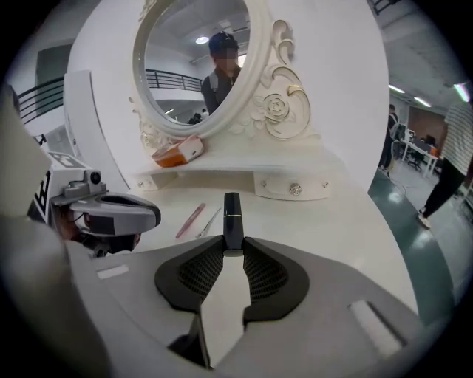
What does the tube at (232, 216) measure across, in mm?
20mm
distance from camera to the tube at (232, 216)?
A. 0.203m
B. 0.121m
B
